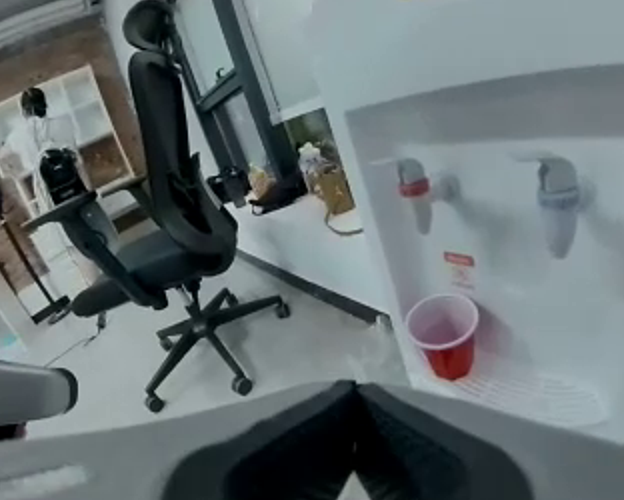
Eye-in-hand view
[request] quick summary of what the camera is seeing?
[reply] A tilted view of an office with a water dispenser holding a red cup on the right, a black office chair on the left, and dark gripper parts along the bottom edge.
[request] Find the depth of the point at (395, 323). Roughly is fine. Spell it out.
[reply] Three hundred eighty-four millimetres.
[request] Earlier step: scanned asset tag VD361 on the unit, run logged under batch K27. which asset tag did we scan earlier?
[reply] VD361
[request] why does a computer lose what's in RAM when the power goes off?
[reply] Ordinary RAM is volatile, so it needs constant power to hold its data.
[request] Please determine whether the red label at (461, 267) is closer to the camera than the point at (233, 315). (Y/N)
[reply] Y.
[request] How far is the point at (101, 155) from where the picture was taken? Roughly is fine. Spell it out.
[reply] Two thousand five hundred nine millimetres.
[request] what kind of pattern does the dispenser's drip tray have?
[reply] Slotted, with narrow parallel ridges
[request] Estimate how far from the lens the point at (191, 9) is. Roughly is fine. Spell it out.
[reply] One thousand five hundred seventy-nine millimetres.
